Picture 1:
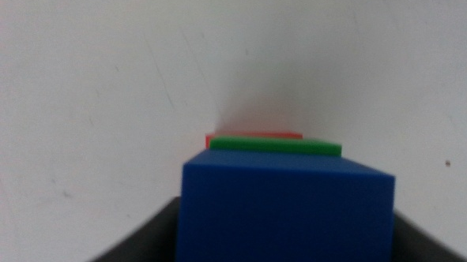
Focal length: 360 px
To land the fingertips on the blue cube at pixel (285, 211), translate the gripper 0.1 in right, 0.6 in up and 0.6 in back.
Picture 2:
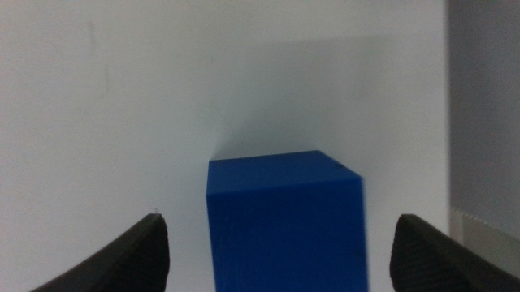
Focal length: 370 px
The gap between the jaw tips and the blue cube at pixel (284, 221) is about 0.4 in.
